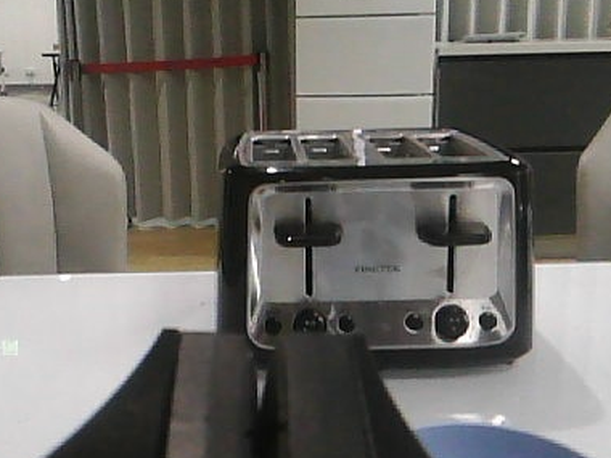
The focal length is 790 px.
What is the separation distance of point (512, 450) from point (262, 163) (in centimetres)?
29.8

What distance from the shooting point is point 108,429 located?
0.09 m

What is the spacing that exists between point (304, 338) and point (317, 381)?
1.2 centimetres

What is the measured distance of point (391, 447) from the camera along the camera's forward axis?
0.291 feet

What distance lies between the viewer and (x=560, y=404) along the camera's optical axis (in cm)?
62.4

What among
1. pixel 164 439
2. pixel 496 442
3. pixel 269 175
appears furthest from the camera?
pixel 269 175

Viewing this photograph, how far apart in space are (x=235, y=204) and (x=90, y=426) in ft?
1.79

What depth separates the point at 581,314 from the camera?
815 millimetres

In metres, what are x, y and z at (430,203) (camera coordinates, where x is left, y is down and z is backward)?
(-0.100, -0.021, -0.640)

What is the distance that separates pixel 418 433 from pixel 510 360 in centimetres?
23.8

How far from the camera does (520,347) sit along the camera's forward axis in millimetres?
667

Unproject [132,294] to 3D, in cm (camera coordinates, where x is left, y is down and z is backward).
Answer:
(19.5, 7.4, -88.0)

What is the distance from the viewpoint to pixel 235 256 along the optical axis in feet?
2.10

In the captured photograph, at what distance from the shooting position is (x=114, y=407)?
0.09 meters

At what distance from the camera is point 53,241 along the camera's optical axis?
165.1 centimetres

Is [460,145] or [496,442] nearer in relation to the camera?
[496,442]

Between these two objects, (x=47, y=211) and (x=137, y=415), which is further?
(x=47, y=211)

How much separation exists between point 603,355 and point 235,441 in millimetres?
684

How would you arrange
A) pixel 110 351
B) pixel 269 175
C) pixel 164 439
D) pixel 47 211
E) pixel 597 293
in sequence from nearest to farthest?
pixel 164 439
pixel 269 175
pixel 110 351
pixel 597 293
pixel 47 211

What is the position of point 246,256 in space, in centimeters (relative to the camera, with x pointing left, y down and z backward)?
(4.8, 2.2, -63.9)

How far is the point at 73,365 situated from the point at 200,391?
2.065 feet

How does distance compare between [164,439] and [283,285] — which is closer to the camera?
[164,439]

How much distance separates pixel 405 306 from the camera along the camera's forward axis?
2.155ft
